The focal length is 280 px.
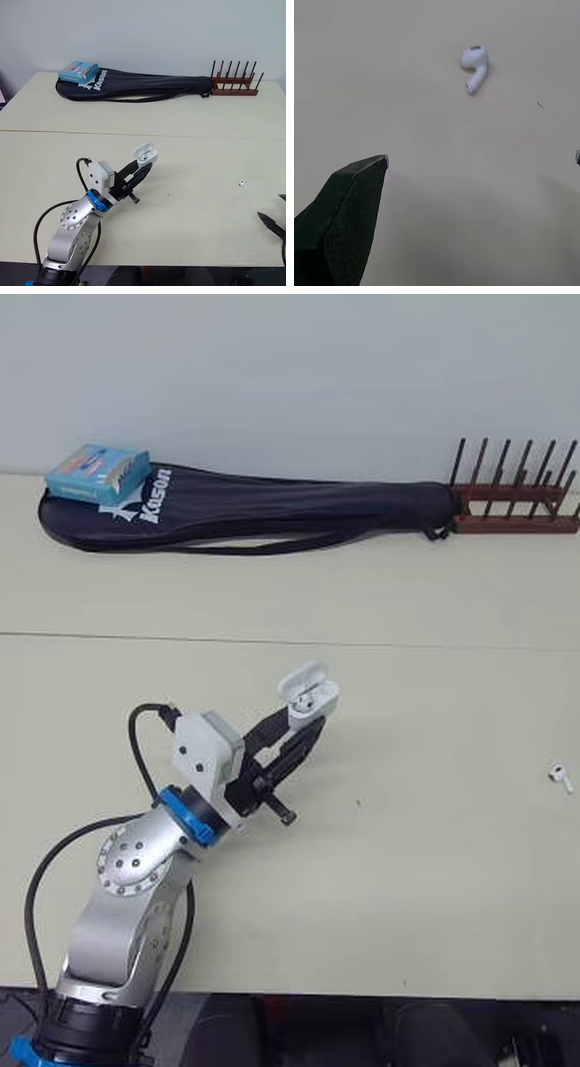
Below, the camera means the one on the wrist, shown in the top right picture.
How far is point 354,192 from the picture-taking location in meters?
0.074

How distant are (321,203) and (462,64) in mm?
142

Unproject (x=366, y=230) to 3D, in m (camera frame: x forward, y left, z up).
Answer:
(0.081, 0.020, -0.025)

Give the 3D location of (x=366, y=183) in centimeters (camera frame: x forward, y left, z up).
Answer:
(8.3, 2.1, -1.2)

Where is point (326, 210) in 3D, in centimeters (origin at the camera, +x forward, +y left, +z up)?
(6.5, 2.5, -1.5)

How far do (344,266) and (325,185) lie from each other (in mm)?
20

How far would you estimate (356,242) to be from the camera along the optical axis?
74 millimetres

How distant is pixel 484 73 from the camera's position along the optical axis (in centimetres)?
18.3

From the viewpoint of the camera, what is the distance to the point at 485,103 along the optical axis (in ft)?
0.569

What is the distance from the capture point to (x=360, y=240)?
7.6 cm

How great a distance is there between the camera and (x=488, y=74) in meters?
0.185

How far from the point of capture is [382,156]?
0.343 feet

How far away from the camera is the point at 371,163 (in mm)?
92

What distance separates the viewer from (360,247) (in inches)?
3.00
